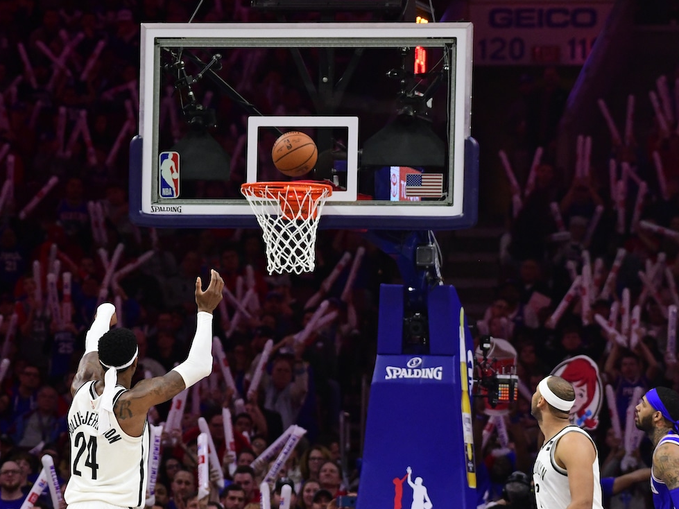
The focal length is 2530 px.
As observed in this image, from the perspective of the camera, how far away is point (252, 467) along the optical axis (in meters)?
21.6

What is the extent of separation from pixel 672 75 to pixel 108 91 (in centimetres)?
726

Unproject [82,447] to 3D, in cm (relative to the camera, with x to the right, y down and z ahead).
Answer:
(-130, 97, 1273)

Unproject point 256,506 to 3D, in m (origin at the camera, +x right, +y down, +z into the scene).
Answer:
(-0.64, 1.92, 19.31)

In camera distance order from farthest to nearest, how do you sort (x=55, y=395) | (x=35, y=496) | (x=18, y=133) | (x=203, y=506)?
1. (x=18, y=133)
2. (x=55, y=395)
3. (x=35, y=496)
4. (x=203, y=506)

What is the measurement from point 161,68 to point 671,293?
10059 mm

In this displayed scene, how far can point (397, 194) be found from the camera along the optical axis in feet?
54.3

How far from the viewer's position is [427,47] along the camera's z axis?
1608 centimetres

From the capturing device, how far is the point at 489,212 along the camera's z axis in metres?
31.7

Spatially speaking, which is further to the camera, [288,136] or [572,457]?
[288,136]

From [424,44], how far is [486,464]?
21.1ft

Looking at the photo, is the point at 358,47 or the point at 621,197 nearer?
the point at 358,47

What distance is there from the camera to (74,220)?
27904mm

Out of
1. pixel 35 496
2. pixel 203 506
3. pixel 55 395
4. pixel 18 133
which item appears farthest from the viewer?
pixel 18 133

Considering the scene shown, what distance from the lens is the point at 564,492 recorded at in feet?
41.6

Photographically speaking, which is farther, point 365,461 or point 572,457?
point 365,461

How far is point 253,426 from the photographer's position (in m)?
23.3

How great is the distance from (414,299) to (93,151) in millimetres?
12537

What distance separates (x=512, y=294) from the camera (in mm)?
25340

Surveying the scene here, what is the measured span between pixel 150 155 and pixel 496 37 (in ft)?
56.7

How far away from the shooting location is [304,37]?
630 inches

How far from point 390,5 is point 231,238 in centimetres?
1181

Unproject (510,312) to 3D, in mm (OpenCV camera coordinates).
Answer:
(1698, 574, 25105)
